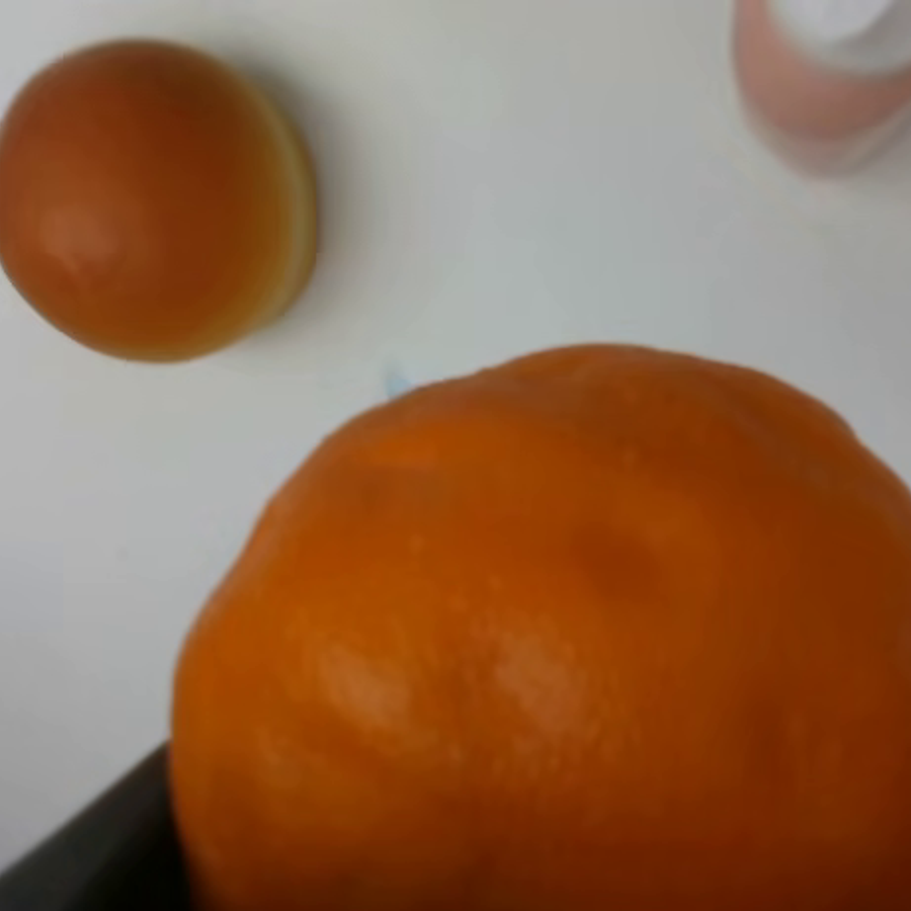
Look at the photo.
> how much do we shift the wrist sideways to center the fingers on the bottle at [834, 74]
Right 3.4 centimetres.
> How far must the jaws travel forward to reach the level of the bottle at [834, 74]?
8.3 centimetres.
